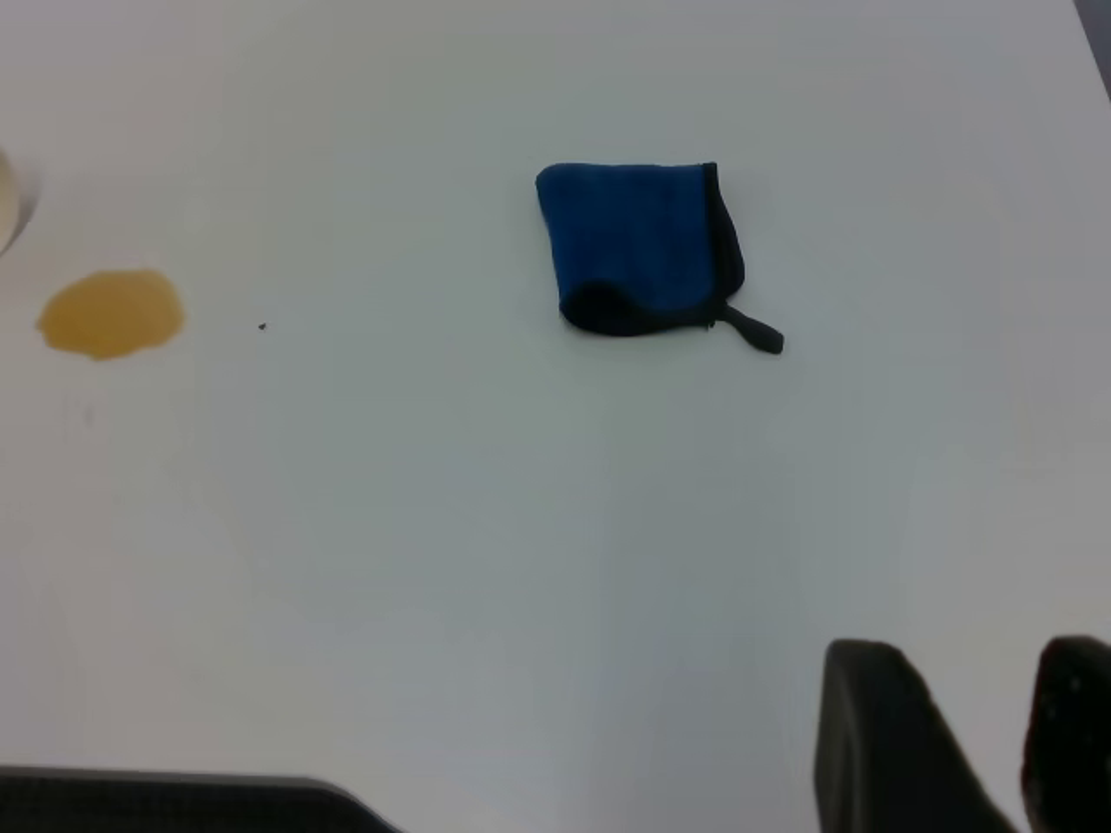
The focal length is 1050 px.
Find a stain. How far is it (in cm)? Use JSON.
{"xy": [110, 314], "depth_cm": 59.7}
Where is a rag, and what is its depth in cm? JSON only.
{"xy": [634, 243], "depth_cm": 60.5}
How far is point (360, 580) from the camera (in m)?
0.51
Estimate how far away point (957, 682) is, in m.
0.49
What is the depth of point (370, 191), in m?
0.65
